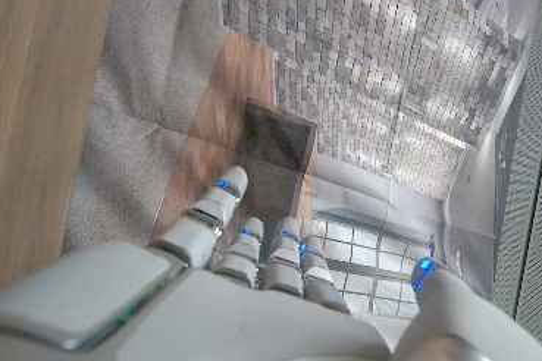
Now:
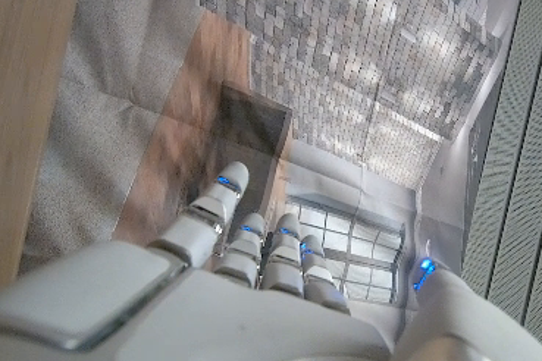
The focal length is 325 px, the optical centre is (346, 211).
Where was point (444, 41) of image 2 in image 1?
[466, 47]
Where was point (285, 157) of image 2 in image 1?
[311, 172]
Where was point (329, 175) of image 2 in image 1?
[355, 188]
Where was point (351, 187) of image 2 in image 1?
[378, 199]
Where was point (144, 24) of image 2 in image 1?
[170, 47]
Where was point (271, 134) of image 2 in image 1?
[296, 149]
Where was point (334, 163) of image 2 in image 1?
[359, 176]
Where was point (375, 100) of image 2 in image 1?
[398, 110]
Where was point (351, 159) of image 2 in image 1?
[377, 171]
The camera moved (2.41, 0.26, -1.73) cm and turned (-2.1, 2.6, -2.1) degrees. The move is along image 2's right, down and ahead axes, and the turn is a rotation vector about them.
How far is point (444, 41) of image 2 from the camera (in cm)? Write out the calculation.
In image 1: (466, 47)
Lens distortion: small, but non-square pixels can throw off triangulation
Depth ~ 73.5 cm
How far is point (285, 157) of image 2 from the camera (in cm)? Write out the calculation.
In image 1: (311, 172)
Lens distortion: small
Corrected for the turn = (311, 172) rotated by (2.1, -2.6, 2.1) degrees = (297, 158)
Shift in x = 297 - 285 = 12 px
Pixels from centre = 297 - 346 = -49 px
Depth = (focal length * move right - pixels from centre * move ahead) / shift = (325 * 2.41 - (-49) * (-1.73)) / 12 = (783.25 - 84.77) / 12 = 698.48 / 12 = 58.2 cm
